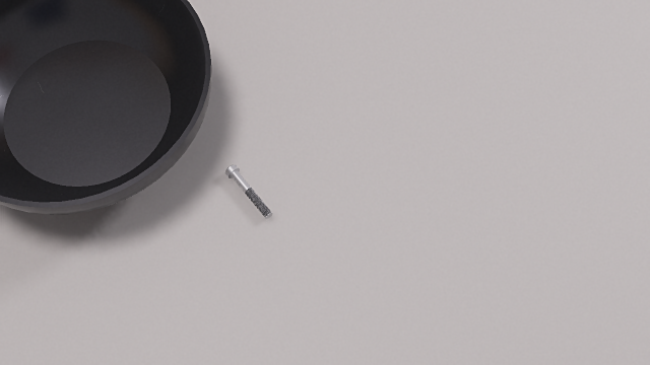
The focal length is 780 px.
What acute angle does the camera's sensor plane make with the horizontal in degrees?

23

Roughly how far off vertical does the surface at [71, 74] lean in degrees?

90

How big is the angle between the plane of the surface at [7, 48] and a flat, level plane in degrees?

43

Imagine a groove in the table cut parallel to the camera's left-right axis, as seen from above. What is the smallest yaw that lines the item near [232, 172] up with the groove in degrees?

51

